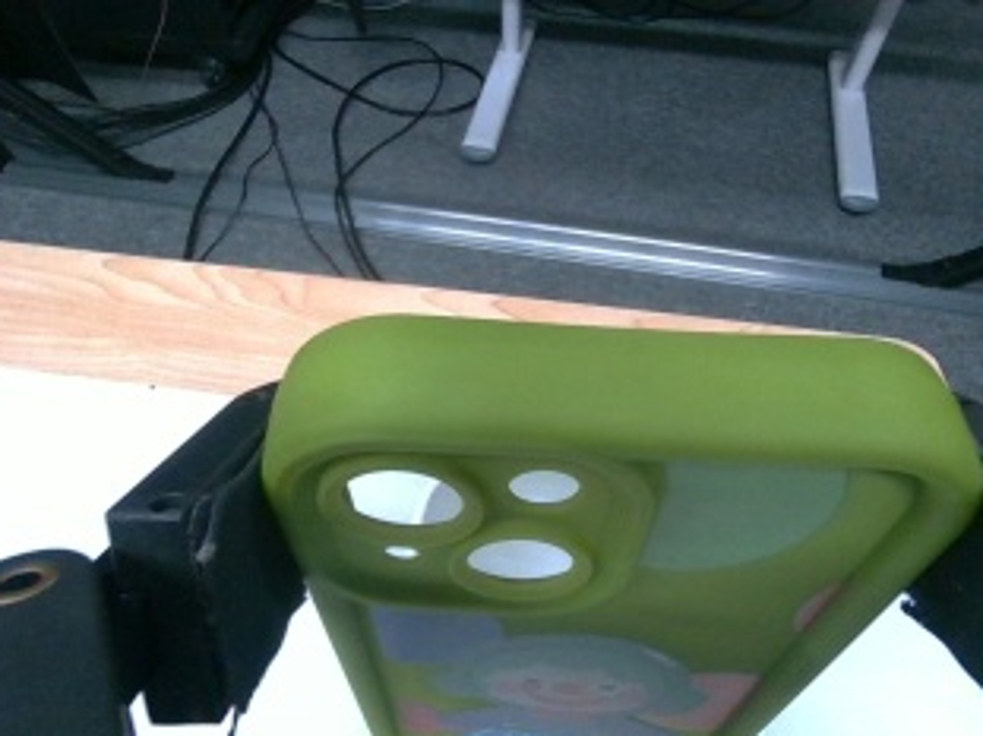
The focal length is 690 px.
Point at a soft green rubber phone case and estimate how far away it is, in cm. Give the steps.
Location: (611, 516)
Opposite edges: (289, 536), (952, 536)
Apparent size = 952 − 289 = 663 px
Physical size ≈ 7.3 cm
Depth = focal length × physical size / apparent size = 690 × 7.3 / 663 = 7.6 cm
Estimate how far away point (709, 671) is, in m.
0.11
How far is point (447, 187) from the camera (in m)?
1.35
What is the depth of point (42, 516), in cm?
29.6
